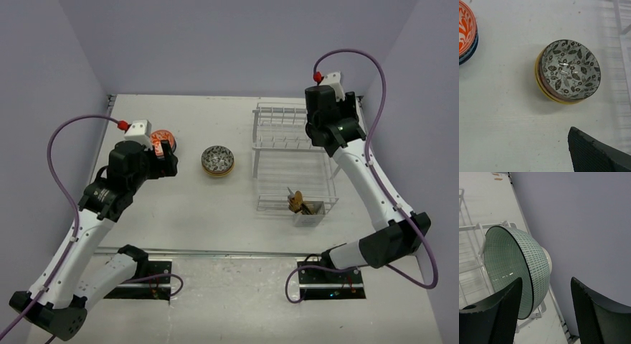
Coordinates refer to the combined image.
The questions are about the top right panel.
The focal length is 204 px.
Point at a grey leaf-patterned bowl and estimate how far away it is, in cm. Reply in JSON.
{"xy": [569, 69], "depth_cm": 41.3}
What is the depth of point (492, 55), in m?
0.424
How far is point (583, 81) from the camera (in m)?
0.401
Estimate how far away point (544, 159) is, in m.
0.405
